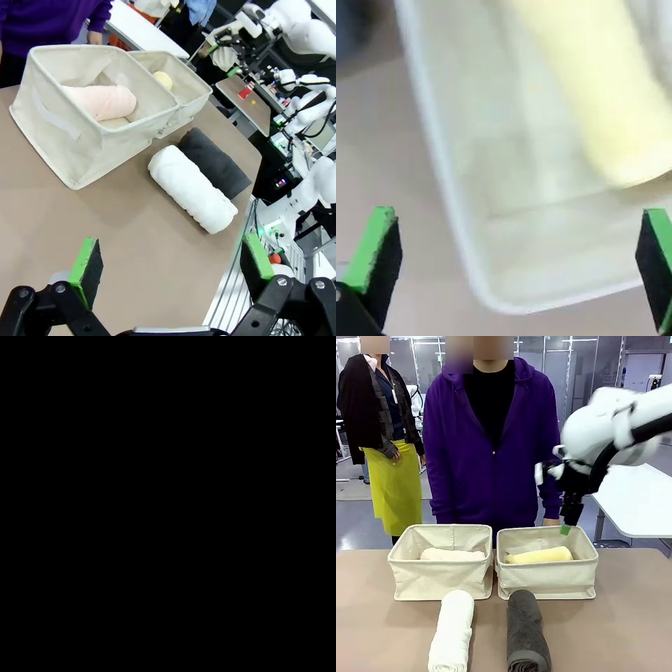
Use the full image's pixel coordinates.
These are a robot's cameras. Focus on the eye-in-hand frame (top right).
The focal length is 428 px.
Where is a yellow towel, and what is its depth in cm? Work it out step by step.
Location: (588, 91)
Endpoints: (548, 66), (636, 27)
Span in pixels = √((636 - 548)² + (66 - 27)²) = 96 px
Real span ≈ 7.0 cm
Distance = focal length × real span / span in pixels = 428 × 7.0 / 96 = 31.2 cm
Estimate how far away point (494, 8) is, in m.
0.344
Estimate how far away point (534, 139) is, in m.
0.364
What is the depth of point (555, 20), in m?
0.289
